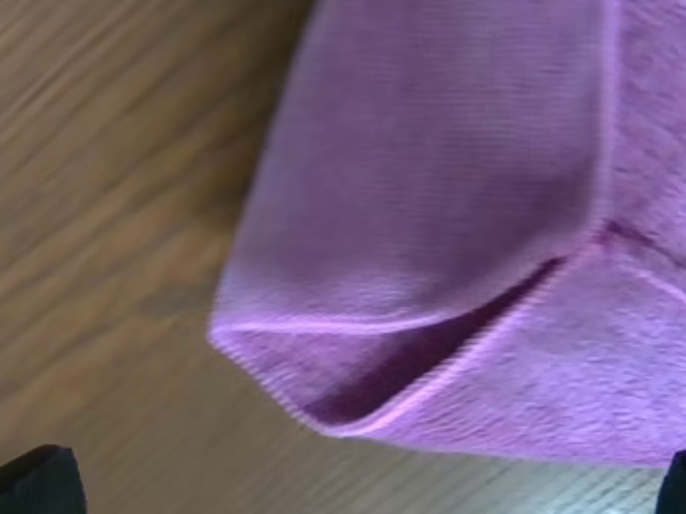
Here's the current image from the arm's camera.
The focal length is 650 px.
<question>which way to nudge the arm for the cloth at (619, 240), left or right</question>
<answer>Right.</answer>
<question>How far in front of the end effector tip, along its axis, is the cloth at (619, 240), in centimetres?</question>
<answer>About 8.9 cm.</answer>
